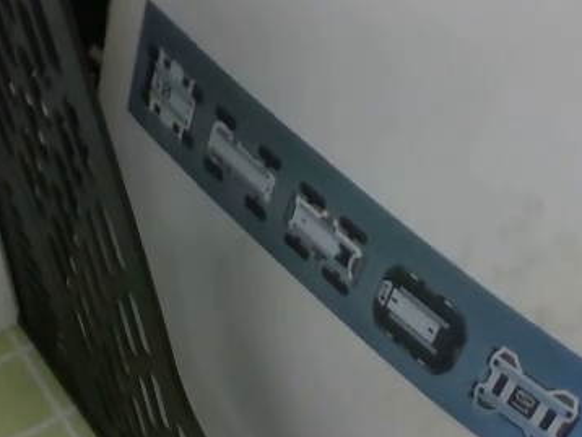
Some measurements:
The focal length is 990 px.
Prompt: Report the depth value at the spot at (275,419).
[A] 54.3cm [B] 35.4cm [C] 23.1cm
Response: B

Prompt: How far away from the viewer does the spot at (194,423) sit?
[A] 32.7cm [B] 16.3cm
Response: A

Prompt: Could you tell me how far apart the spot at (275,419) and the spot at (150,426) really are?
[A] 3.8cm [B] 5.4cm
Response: B

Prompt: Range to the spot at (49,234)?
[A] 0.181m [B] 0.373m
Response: B

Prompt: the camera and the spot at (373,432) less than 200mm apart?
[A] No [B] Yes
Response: A

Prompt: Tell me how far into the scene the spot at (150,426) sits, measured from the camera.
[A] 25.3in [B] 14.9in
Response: B

